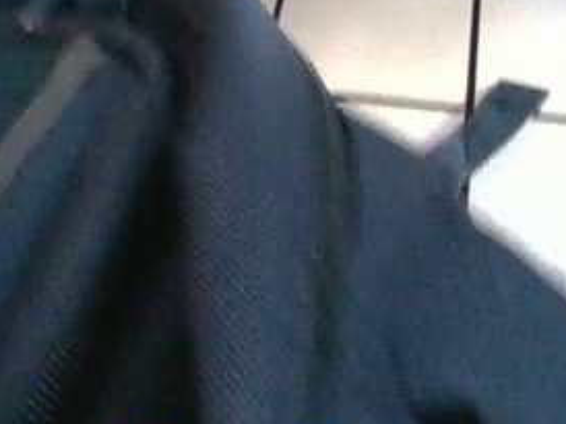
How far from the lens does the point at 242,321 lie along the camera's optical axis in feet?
0.345

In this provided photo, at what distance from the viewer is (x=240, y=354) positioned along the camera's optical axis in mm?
102

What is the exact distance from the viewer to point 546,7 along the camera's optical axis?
41.6cm

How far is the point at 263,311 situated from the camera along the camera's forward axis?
10.7 centimetres

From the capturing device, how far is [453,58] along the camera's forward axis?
400 mm

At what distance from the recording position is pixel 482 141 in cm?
36.9

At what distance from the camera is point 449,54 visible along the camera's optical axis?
1.318 feet

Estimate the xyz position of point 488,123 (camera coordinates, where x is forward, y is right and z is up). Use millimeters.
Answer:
(374, 92, 40)

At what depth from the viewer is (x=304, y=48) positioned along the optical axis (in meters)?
0.409

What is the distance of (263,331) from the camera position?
0.344 feet

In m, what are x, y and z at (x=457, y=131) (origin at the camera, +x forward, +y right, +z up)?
(0.374, 0.078, 0.037)
